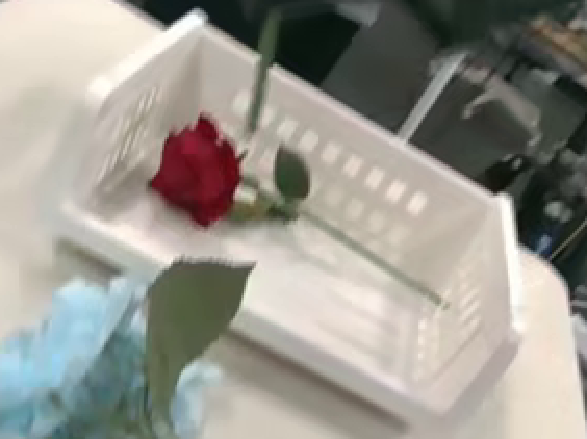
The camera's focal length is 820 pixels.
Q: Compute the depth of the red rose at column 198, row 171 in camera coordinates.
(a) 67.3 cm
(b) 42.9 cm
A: a
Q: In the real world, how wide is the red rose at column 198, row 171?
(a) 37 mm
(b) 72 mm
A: b
